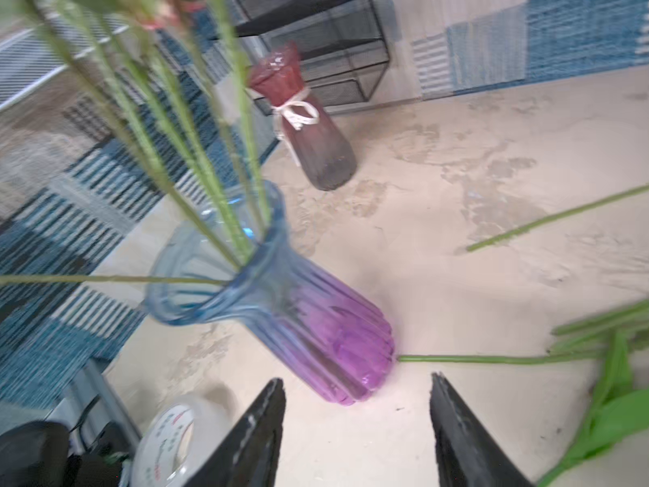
Suppose the red vase located at (320, 147) were placed in the purple-blue vase located at (323, 328)'s spot. Would it appear larger in the camera image than it does now? Answer: yes
If both were the same real size, which would look bigger in the photo: the red vase located at (320, 147) or the purple-blue vase located at (323, 328)? Answer: the purple-blue vase
